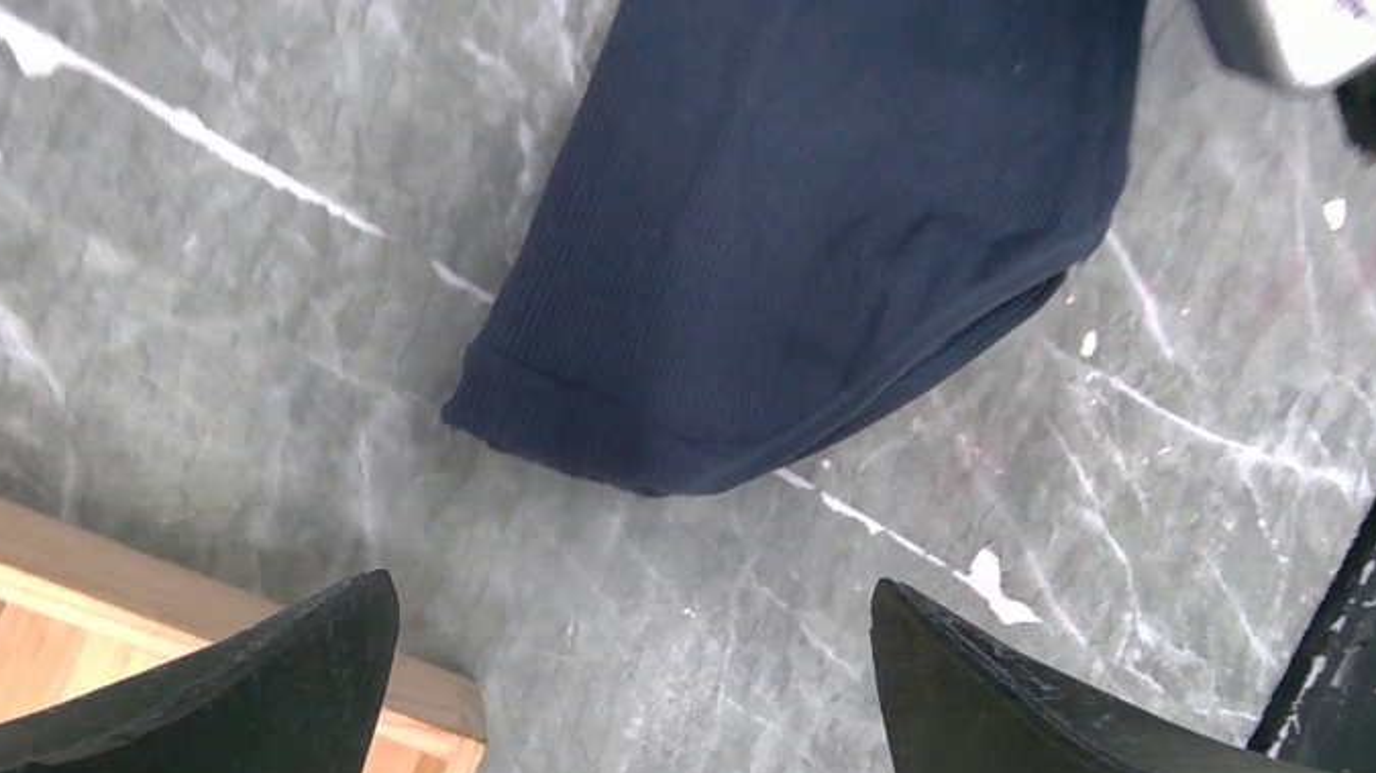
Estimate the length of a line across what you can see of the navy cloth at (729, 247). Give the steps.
Real size ≈ 16.5 cm
Endpoints: (524, 247), (1093, 247)
Size in pixels = 1093 − 524 = 569 px
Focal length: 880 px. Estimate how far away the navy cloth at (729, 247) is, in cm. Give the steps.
Depth = focal length × real size ÷ size in pixels = 880 × 16.5 ÷ 569 = 25.5 cm
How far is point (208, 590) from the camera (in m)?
0.211
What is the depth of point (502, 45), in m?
0.227
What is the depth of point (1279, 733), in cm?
31.3
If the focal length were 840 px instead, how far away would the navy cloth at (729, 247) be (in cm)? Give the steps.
Depth = focal length × real size ÷ size in pixels = 840 × 16.5 ÷ 569 = 24.4 cm
